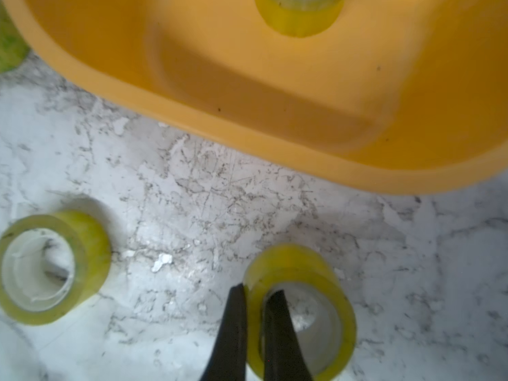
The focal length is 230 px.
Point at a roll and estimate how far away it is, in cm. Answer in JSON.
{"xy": [50, 264], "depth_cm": 12.3}
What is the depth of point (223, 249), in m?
0.123
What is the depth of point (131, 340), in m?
0.123
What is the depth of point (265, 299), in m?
0.084
